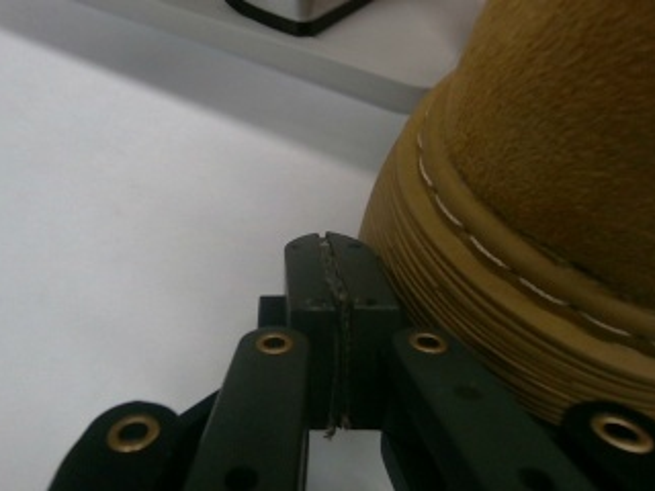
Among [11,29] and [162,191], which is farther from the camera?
[11,29]

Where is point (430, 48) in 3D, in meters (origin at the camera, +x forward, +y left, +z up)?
(0.179, -0.040, 0.078)

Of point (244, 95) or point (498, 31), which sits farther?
point (244, 95)

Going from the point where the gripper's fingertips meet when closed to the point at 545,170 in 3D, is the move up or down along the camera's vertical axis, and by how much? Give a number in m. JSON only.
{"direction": "up", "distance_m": 0.018}

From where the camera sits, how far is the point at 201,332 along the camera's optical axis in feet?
0.379

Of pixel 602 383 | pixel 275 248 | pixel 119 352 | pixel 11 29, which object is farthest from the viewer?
pixel 11 29

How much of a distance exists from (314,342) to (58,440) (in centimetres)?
7.1

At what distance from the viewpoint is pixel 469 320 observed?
7.0 cm

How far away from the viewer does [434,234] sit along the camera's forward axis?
0.083m

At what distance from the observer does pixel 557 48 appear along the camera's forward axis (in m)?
0.064

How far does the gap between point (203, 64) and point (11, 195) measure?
9.1 cm

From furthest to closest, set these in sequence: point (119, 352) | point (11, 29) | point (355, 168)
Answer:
point (11, 29) → point (355, 168) → point (119, 352)

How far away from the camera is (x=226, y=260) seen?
128mm

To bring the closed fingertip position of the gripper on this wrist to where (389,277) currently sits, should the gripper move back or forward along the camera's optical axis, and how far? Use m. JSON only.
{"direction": "back", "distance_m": 0.028}

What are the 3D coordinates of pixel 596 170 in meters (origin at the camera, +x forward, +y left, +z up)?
(0.065, -0.037, 0.010)

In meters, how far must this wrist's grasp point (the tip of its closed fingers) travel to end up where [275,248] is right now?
0.024

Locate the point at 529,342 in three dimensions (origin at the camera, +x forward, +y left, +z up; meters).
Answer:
(0.072, -0.031, -0.015)

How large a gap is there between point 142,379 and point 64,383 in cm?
1.9

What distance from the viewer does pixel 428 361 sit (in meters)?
0.065

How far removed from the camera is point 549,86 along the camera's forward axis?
66 millimetres

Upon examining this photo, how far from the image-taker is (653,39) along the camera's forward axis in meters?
0.056

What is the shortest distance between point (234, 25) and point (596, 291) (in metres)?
0.166

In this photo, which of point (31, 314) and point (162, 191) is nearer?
point (31, 314)

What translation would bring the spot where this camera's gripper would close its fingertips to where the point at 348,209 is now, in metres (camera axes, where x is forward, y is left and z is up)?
(0.030, -0.009, 0.018)

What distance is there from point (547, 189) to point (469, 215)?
0.043 feet

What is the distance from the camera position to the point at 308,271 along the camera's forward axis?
86 mm

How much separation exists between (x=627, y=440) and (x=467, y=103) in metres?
0.054
